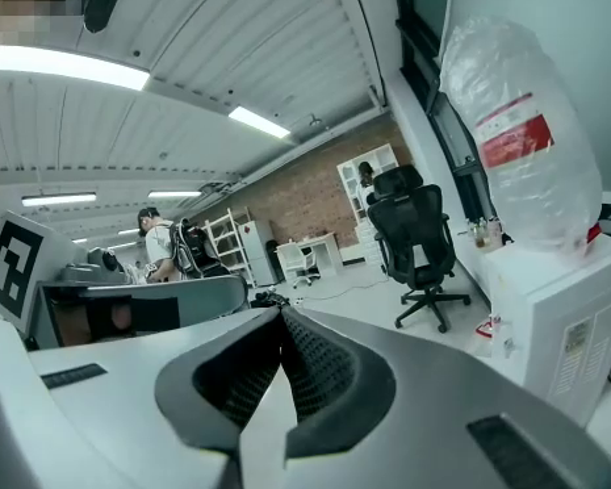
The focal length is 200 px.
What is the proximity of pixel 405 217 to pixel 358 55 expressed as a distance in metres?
2.271

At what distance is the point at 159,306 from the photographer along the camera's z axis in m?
0.095

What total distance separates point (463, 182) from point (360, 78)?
6.843 feet

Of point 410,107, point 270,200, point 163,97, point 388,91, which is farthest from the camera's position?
point 270,200

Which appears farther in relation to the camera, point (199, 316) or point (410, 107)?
point (410, 107)

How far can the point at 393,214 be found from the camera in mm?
1320

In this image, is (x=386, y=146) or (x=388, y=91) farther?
(x=386, y=146)

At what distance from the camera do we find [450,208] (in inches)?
85.97

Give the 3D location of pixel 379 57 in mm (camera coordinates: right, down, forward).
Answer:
(930, -2119, 1655)

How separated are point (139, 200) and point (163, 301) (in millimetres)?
5105

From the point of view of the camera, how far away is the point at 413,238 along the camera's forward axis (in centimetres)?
133.3

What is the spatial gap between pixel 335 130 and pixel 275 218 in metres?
2.281

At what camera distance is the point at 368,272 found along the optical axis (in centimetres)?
316.5

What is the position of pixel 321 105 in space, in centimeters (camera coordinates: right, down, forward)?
(30.8, -228.3, 282.5)

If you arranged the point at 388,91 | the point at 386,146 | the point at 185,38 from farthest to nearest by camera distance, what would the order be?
the point at 386,146 → the point at 388,91 → the point at 185,38

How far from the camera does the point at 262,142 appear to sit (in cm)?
334.6

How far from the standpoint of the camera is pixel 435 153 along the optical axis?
2.094 meters

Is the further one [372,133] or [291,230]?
[291,230]

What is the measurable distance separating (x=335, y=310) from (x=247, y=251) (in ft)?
8.844

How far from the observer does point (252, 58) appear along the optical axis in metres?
1.456

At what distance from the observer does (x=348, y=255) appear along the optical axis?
3.928 meters

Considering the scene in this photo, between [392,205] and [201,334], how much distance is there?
55.00 inches

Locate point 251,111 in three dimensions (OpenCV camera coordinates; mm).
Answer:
(-598, -1509, 1892)
